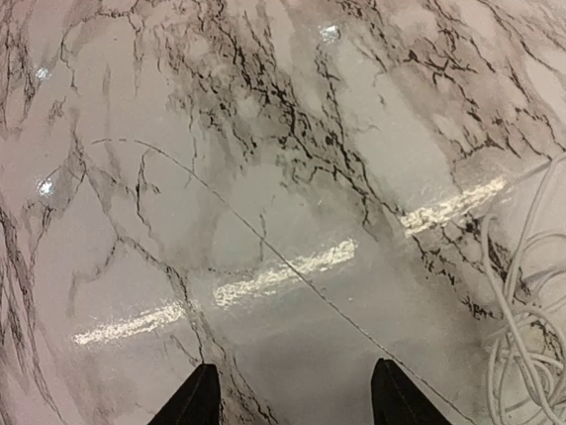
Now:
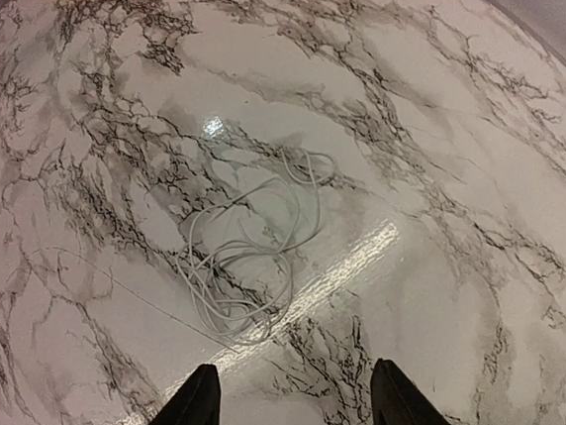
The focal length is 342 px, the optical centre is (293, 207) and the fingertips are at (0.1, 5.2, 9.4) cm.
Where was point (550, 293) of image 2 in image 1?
out of view
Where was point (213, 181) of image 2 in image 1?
[529, 98]
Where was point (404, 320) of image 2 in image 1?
out of view
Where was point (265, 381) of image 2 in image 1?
out of view
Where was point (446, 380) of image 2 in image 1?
out of view
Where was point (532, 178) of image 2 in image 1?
out of view
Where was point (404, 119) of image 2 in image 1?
out of view
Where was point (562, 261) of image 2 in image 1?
out of view
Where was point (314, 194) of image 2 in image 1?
out of view
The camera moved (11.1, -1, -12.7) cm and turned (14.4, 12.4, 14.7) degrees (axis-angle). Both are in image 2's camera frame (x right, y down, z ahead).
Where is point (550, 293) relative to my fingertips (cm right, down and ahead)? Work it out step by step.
Match in image 1: out of view, so can't triangulate
Depth by eye: about 19.8 cm
Right of the camera: about 19.1 cm
Down from the camera: about 6.4 cm
From the fingertips = (right, down, depth) - fingertips = (19.1, 6.4, 19.8) - (0.1, 5.2, 9.4) = (19.0, 1.2, 10.4) cm
Between the fingers? no
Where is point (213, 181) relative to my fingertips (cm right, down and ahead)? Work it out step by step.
Match in image 1: (529, 98)
Lens distortion: too large to triangulate
Depth by eye: about 24.9 cm
Right of the camera: about -6.0 cm
Down from the camera: about -1.9 cm
From the fingertips = (right, down, depth) - fingertips = (-6.0, -1.9, 24.9) - (0.1, 5.2, 9.4) = (-6.1, -7.1, 15.5) cm
Between the fingers? no
